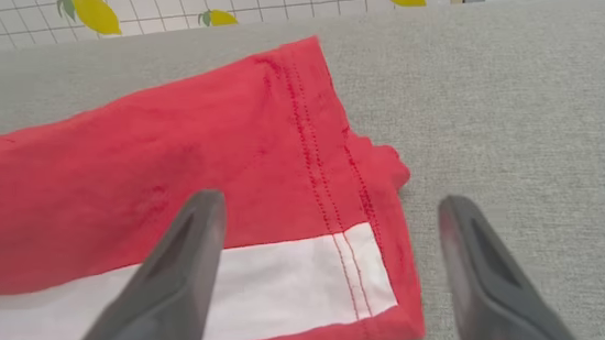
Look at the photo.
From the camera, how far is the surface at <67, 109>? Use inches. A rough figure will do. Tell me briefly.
15 inches, roughly.
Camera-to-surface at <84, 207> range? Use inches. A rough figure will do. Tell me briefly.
Its depth is about 9 inches.
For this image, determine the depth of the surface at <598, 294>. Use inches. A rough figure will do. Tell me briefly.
Somewhere near 8 inches.
